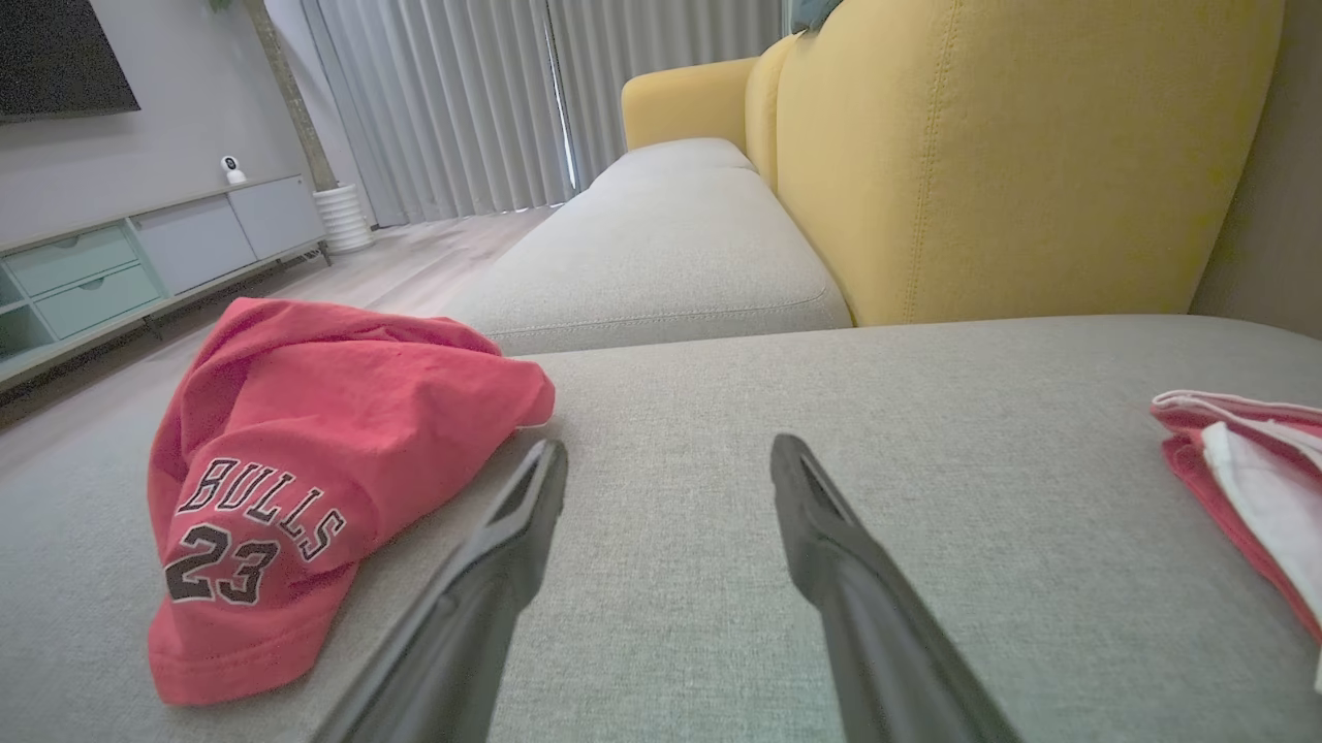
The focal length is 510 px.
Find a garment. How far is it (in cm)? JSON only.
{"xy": [346, 409], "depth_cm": 22.3}
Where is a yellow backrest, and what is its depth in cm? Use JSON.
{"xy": [998, 153], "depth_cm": 42.3}
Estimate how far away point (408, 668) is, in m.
0.060
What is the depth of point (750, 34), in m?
3.065
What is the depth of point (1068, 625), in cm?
16.7
